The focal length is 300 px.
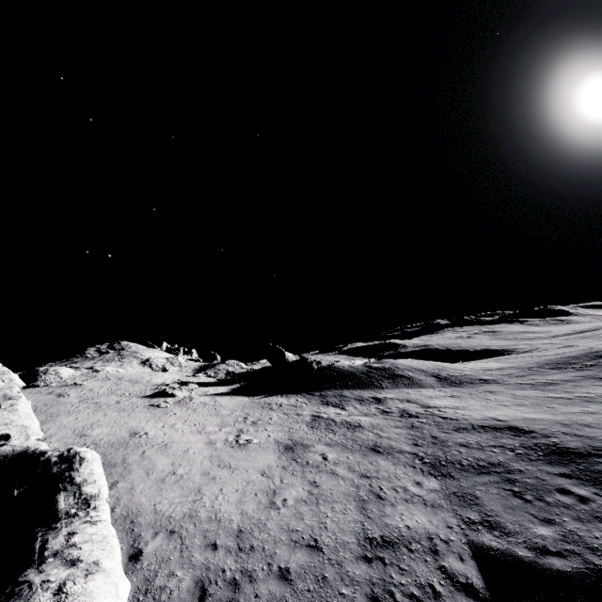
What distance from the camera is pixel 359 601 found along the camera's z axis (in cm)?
639

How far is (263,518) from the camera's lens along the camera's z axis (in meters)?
9.36

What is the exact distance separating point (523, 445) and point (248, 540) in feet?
37.6

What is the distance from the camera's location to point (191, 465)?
13258mm

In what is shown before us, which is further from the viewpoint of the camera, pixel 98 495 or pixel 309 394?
pixel 309 394

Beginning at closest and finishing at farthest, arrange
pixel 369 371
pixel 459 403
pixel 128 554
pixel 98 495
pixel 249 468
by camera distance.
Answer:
pixel 128 554 → pixel 98 495 → pixel 249 468 → pixel 459 403 → pixel 369 371

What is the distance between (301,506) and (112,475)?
8062mm

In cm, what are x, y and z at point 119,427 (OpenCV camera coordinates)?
(-1067, 745, 1773)

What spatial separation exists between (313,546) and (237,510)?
9.93 ft

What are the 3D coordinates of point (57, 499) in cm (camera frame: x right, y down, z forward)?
(-771, 628, 955)

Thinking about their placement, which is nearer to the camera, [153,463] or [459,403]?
[153,463]

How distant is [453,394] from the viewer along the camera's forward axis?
927 inches

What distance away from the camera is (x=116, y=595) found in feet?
21.5

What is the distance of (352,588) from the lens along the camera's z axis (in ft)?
22.0

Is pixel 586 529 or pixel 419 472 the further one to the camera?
pixel 419 472

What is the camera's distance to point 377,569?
23.4 feet

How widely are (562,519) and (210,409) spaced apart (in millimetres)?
20683

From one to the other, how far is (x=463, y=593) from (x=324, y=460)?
7.36 m

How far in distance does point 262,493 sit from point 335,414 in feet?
38.3

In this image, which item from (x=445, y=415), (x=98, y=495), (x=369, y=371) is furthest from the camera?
(x=369, y=371)

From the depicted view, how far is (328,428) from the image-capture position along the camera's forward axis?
18.5 m

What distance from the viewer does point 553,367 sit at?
90.4 ft

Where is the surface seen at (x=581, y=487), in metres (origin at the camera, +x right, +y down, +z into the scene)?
(8.24, 5.48, 8.84)
